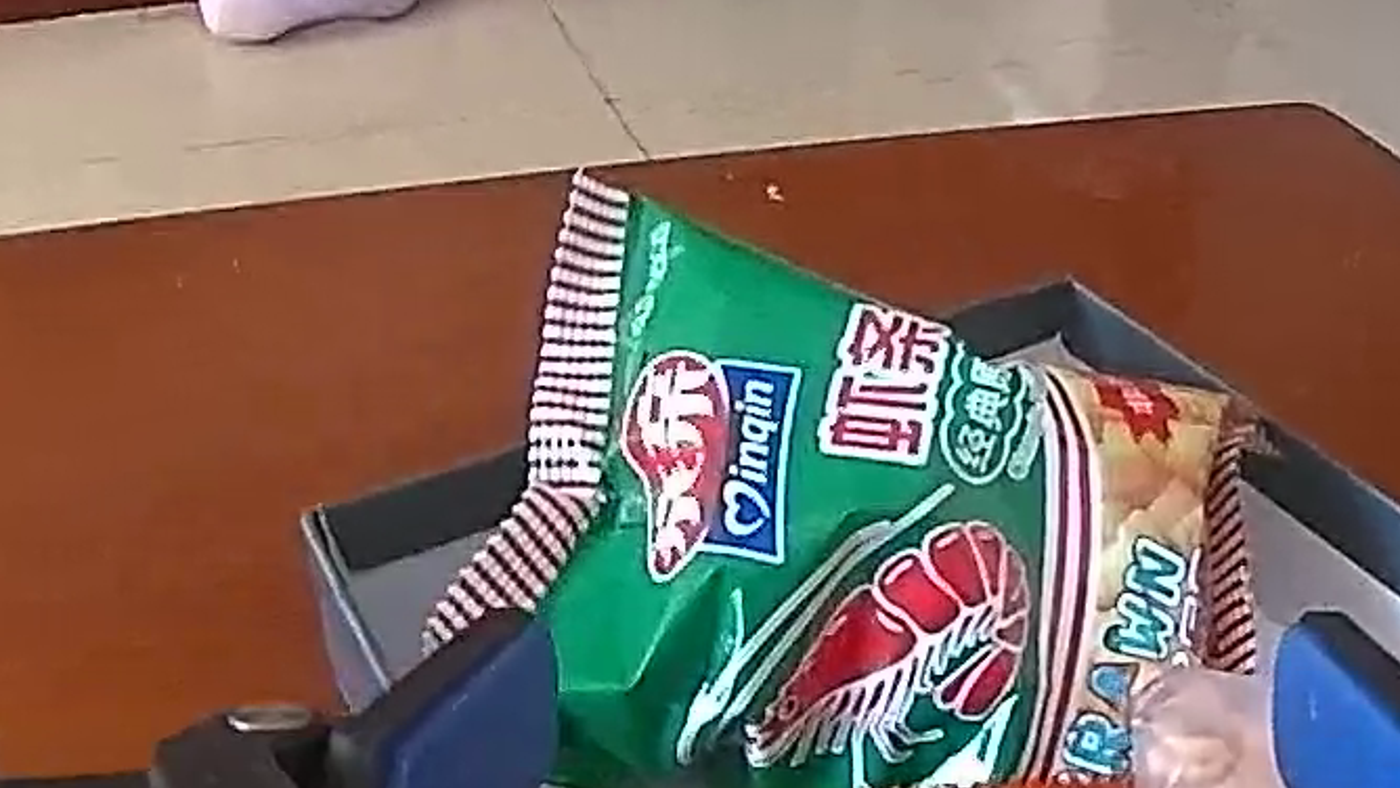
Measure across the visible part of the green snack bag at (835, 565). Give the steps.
Real size ≈ 10.4 cm
Endpoints: (528, 464), (1147, 668)
Apparent size = √((1147 − 528)² + (668 − 464)²) = 652 px
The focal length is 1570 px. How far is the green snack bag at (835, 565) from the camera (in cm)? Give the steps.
Depth = focal length × real size ÷ apparent size = 1570 × 10.4 ÷ 652 = 25.0 cm
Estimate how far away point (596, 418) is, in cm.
25.0
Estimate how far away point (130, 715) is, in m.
0.257
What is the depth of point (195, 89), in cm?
156.0
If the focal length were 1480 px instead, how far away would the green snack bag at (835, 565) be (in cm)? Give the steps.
Depth = focal length × real size ÷ apparent size = 1480 × 10.4 ÷ 652 = 23.6 cm
